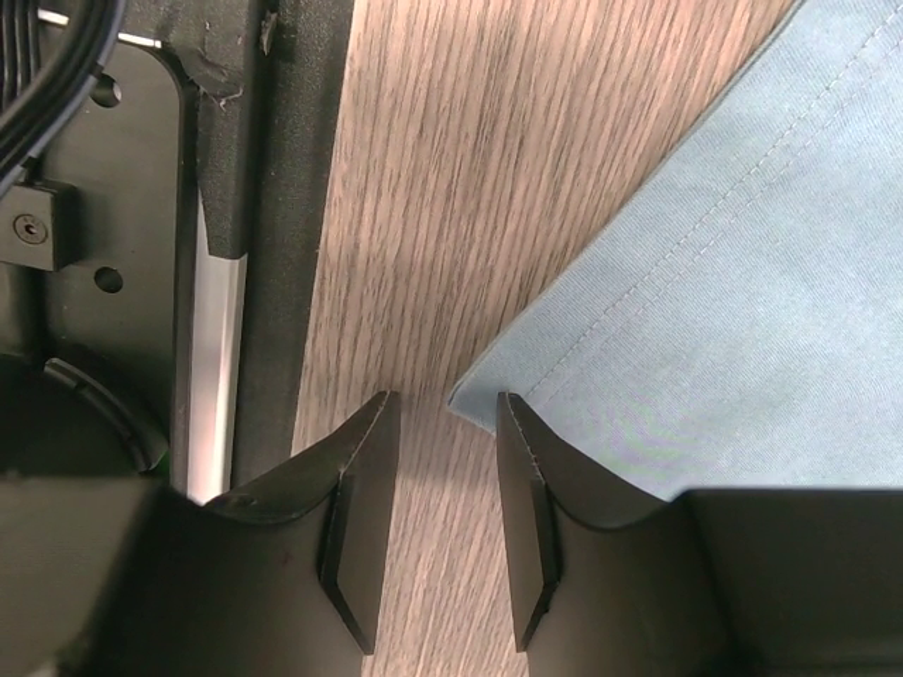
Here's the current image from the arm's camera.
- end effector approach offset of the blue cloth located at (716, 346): 13 mm.
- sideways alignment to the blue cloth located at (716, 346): Right by 75 mm.
